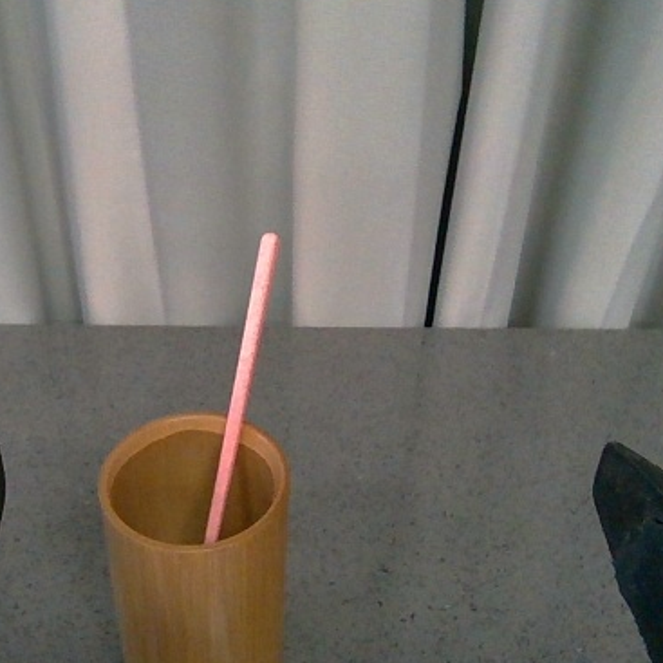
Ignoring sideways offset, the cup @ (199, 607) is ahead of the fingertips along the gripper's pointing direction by 11.2 cm.
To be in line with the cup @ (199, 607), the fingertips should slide 1.9 cm to the left.
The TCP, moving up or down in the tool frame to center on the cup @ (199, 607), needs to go 18.2 cm down.
